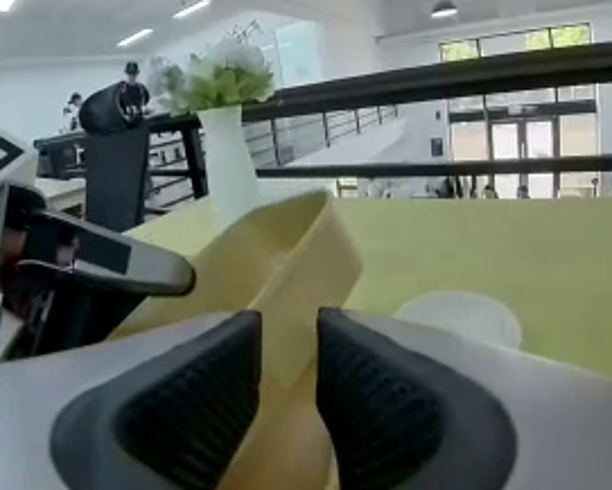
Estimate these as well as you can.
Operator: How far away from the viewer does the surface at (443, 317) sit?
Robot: It's roughly 0.286 m from the lens.
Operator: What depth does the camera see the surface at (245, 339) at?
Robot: I'd estimate 0.104 m.
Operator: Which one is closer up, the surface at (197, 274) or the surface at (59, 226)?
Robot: It's the surface at (59, 226).
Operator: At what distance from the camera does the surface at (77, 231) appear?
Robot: Roughly 0.182 m.
